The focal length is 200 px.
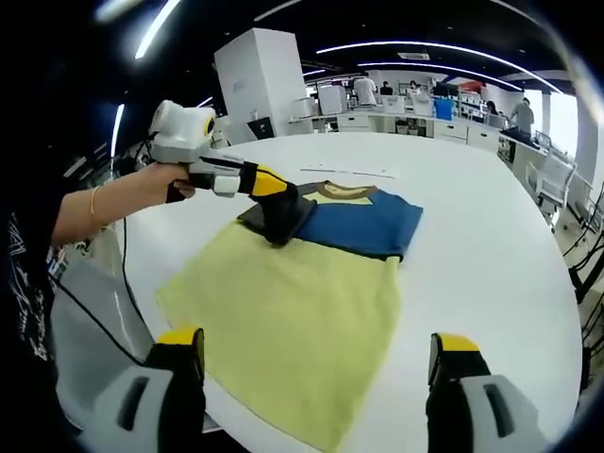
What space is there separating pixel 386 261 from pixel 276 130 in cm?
294.8

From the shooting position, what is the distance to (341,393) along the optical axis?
14.1 centimetres

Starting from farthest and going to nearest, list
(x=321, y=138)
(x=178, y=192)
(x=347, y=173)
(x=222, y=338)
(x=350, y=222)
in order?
(x=321, y=138)
(x=347, y=173)
(x=350, y=222)
(x=178, y=192)
(x=222, y=338)

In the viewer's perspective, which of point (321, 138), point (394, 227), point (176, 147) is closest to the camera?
point (176, 147)

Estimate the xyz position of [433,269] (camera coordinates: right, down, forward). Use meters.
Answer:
(0.162, 0.039, 0.228)

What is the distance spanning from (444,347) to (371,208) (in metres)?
0.31

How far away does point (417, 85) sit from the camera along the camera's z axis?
4.00 m

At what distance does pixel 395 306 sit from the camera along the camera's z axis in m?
0.20

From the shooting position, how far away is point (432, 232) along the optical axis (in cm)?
28.2

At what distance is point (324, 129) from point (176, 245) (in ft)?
12.49

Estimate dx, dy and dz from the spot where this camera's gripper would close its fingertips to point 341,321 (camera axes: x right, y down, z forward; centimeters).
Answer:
(2.0, 3.4, 7.5)

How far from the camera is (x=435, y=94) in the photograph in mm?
3794

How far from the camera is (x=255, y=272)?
0.28 m

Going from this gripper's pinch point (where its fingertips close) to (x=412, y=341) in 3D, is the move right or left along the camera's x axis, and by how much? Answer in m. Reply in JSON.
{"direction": "right", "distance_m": 0.091}

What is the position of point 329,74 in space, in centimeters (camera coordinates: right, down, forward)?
(58.3, -555.4, 489.4)

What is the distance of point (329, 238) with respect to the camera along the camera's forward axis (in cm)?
31.1

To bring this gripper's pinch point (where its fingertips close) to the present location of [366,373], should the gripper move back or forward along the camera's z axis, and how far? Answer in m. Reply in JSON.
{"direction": "forward", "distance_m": 0.024}

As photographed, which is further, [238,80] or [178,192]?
[238,80]

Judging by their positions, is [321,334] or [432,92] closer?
[321,334]

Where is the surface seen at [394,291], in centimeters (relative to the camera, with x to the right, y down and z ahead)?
(9.6, 6.0, 21.4)

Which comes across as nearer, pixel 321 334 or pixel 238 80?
pixel 321 334

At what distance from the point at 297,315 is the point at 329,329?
4.2cm

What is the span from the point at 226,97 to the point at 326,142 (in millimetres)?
3031

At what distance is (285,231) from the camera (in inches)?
12.49

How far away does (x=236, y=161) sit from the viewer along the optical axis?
245mm

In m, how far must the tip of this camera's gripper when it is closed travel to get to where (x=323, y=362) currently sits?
0.08

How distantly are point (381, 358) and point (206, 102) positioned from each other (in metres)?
6.75
